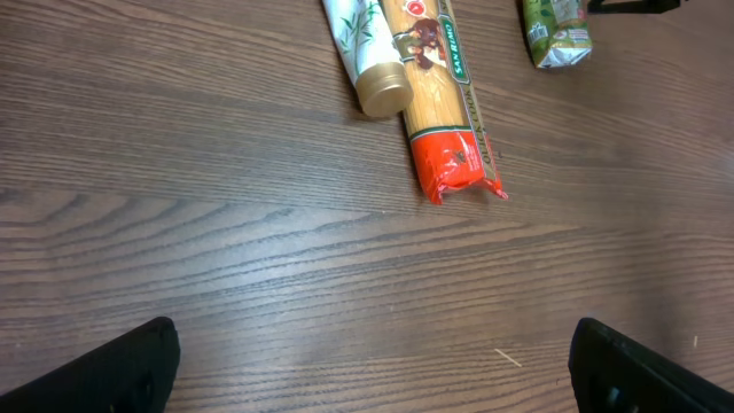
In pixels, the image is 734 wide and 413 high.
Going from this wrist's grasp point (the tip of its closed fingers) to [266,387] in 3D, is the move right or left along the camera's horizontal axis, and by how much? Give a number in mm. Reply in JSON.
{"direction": "left", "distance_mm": 72}

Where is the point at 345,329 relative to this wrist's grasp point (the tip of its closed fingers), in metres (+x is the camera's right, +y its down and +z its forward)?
(-0.017, 0.063, 0.199)

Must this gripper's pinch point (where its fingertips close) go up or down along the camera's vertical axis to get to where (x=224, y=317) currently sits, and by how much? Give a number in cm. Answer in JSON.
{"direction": "down", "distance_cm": 4.4}

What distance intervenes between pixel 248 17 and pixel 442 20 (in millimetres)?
187

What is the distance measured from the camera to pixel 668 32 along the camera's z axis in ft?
2.040

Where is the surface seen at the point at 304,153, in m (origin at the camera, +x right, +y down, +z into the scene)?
(-0.055, -0.046, 0.317)

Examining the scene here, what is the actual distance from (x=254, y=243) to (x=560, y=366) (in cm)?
31.6

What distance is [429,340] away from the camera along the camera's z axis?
12.57 inches

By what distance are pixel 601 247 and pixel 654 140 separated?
0.717 feet

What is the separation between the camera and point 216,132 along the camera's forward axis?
292 mm

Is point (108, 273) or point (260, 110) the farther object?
point (260, 110)

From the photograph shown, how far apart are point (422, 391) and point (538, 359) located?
130mm

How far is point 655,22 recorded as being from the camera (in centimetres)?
61.5

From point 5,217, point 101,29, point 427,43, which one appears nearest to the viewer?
point 5,217

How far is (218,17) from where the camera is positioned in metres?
0.317

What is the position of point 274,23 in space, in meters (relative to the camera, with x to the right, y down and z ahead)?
(-0.086, -0.168, 0.337)

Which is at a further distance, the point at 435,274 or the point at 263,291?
the point at 435,274

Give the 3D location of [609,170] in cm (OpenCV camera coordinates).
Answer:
(30.6, -4.8, 46.9)

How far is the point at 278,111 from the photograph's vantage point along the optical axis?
317 mm

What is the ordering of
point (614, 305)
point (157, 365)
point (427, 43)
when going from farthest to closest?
point (614, 305) → point (427, 43) → point (157, 365)

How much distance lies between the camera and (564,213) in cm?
42.0

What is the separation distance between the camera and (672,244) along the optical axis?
481 mm

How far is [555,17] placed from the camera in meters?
0.432

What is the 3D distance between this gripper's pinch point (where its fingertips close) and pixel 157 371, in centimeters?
5.0

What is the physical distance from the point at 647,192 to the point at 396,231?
14.95 inches

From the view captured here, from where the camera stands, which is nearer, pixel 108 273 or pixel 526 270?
pixel 108 273

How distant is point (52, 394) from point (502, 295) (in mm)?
353
